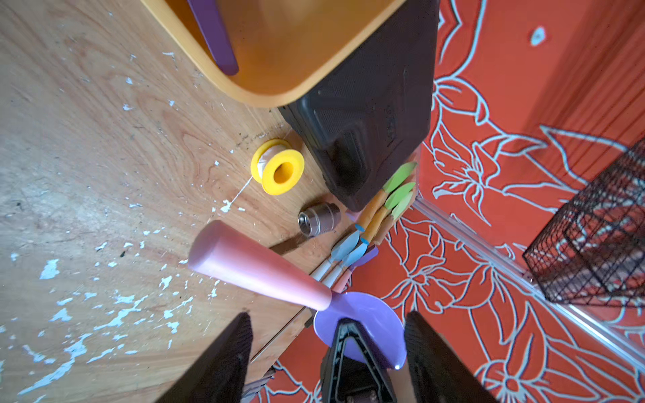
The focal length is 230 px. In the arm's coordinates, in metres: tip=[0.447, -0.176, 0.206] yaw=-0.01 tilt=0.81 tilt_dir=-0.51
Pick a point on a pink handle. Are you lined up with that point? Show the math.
Pink handle: pixel (259, 268)
Spot straight below the gripper: (176, 131)
Error right in the image ≈ -0.007 m (measured in the arm's xy plane; from this camera angle, the point appears right of the landing spot)
Error up in the image ≈ -0.025 m
Image right, in the arm's axes = (cos(yaw), sin(yaw)) = (cos(-0.01), sin(-0.01)) = (1.000, -0.010)
Image up, in the arm's axes = (-sin(yaw), cos(yaw)) = (0.010, 1.000)
Move = error right * image right + error up * image up = -0.007 * (1.000, -0.010) + (-0.025) * (0.010, 1.000) = (-0.007, -0.025) m
Goal = tip + move = (0.447, -0.176) + (-0.007, -0.025) = (0.440, -0.201) m
Length of the move = sqrt((-0.007)^2 + (-0.025)^2) = 0.026 m
Lined up (within 0.02 m)? 0.026 >= 0.02, so no
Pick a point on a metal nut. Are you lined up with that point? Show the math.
Metal nut: pixel (319, 219)
Spot straight below the gripper: (176, 131)
Error right in the image ≈ 0.117 m
Error up in the image ≈ -0.175 m
Image right, in the arm's axes = (cos(yaw), sin(yaw)) = (cos(-0.01), sin(-0.01)) = (1.000, -0.010)
Image up, in the arm's axes = (-sin(yaw), cos(yaw)) = (0.010, 1.000)
Move = error right * image right + error up * image up = 0.117 * (1.000, -0.010) + (-0.175) * (0.010, 1.000) = (0.115, -0.176) m
Goal = tip + move = (0.447, -0.176) + (0.115, -0.176) = (0.562, -0.352) m
Length of the move = sqrt(0.115^2 + (-0.176)^2) = 0.210 m
Lined up (within 0.02 m)? 0.210 >= 0.02, so no
